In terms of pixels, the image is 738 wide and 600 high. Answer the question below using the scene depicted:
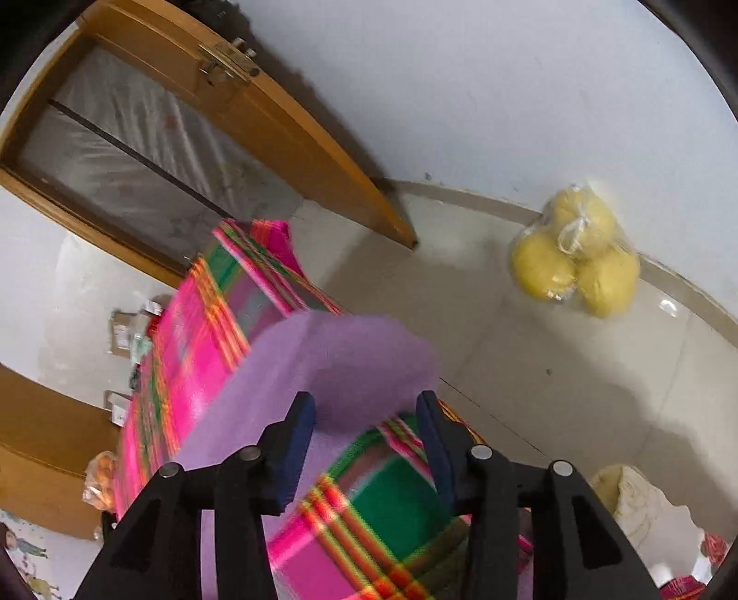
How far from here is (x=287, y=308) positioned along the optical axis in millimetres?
192

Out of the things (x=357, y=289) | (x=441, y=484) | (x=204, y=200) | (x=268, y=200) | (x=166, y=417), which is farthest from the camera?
(x=268, y=200)

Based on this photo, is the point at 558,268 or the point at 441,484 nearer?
the point at 441,484

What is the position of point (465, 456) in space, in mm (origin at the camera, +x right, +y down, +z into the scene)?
(30, 39, 74)

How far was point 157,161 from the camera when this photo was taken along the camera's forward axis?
1.050 metres

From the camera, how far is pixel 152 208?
1.157 metres

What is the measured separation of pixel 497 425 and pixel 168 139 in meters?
1.967

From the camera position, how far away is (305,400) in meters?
0.106

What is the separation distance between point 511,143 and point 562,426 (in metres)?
0.732

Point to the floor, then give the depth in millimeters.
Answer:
(508, 369), 704 millimeters

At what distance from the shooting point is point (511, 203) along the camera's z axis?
30.18 inches

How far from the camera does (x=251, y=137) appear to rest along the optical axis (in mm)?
980

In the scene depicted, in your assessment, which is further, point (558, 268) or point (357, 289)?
point (357, 289)

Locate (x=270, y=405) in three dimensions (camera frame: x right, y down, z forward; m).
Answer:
(-0.051, 0.044, 0.142)

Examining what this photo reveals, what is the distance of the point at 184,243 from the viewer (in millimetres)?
1381

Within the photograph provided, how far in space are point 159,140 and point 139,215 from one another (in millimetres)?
442

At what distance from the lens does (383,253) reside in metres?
1.133

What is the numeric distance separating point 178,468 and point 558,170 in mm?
808
